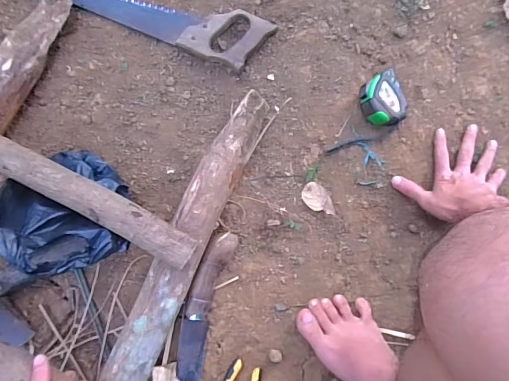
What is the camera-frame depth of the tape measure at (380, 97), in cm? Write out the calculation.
Edges: (375, 75), (393, 125)
Physical size parallel to the image plane ≈ 8.3 cm
Size in the image = √((393 - 375)² + (125 - 75)²) = 53 px
Focal length ≈ 400 px
Depth = focal length · physical size / size in the image = 400 · 8.3 / 53 = 62.6 cm
